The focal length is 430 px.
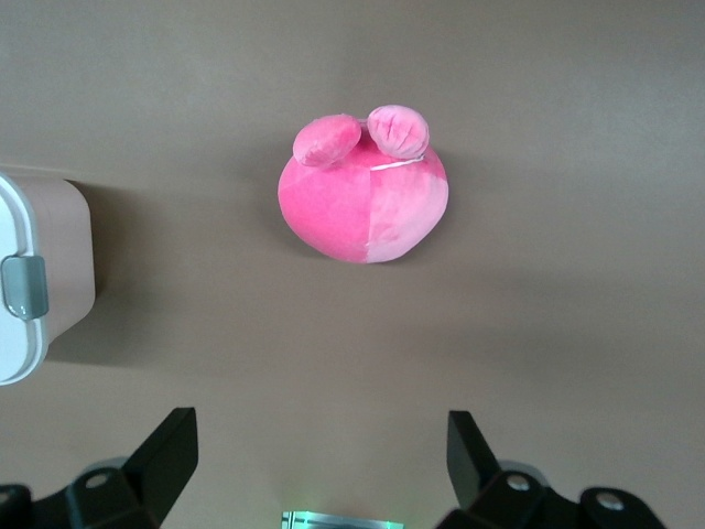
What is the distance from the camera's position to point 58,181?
1.676 ft

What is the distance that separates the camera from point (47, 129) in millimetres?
532

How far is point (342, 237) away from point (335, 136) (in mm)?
112

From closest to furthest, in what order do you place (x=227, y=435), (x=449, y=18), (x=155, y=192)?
(x=449, y=18)
(x=155, y=192)
(x=227, y=435)

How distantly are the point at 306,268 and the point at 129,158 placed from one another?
0.870 feet

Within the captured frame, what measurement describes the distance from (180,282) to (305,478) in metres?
0.353

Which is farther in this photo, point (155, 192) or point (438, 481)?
point (438, 481)

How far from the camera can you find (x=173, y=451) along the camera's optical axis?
0.130 metres

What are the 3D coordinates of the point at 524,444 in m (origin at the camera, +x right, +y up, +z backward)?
(0.252, -0.265, -0.628)

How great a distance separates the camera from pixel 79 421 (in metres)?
0.636

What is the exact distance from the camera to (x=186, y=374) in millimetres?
612

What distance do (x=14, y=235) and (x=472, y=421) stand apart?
0.465 m

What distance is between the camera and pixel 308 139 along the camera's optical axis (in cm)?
34.7

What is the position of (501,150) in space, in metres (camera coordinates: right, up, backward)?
(0.182, 0.144, -0.527)

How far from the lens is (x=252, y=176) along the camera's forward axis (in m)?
0.542

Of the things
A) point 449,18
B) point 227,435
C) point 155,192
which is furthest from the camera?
point 227,435

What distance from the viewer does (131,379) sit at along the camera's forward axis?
61.7cm

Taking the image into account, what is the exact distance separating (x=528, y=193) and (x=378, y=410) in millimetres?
364

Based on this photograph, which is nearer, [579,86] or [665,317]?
[579,86]

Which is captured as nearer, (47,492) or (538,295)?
(538,295)

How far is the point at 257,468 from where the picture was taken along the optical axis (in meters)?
0.650

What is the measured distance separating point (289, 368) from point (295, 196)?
0.923 feet

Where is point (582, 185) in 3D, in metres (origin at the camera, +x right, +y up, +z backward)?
(0.287, 0.102, -0.535)
